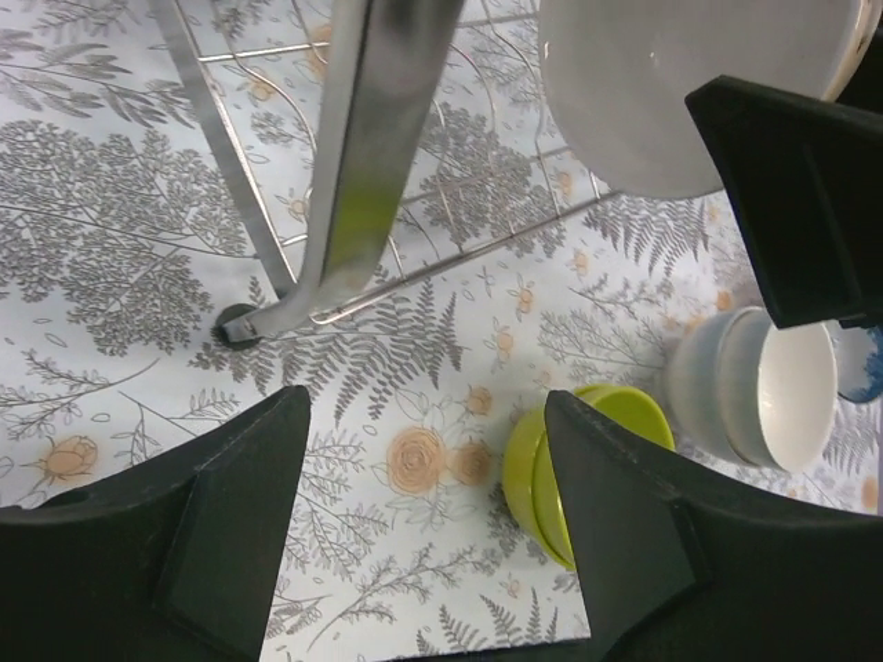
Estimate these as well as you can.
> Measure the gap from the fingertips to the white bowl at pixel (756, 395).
28.7 cm
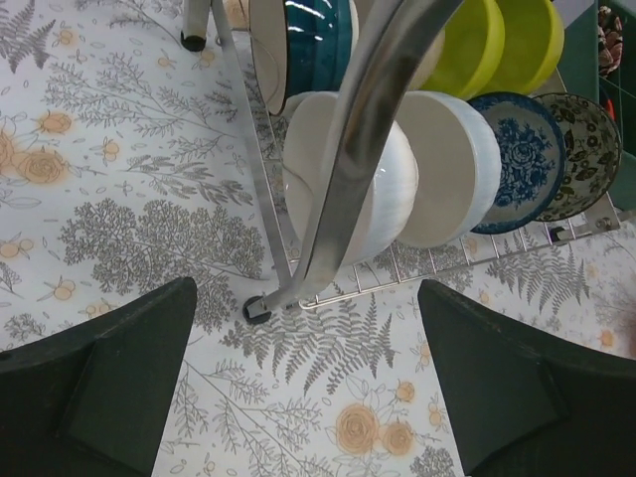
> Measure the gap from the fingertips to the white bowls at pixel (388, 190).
9.8 cm
